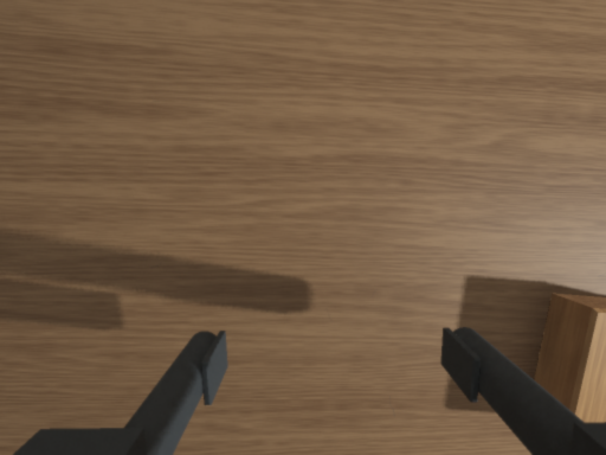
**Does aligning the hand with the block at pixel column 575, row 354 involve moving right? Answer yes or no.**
Yes

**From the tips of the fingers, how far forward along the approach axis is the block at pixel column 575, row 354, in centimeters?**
That'd be 1.2 centimeters.

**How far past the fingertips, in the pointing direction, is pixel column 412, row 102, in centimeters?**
About 2.6 centimeters.

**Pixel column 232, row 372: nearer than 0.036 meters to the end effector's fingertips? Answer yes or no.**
No

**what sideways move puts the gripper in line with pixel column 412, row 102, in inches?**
1.4 inches to the right, approximately.

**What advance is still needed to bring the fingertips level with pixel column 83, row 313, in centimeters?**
Pixel column 83, row 313 is 1.4 centimeters ahead.

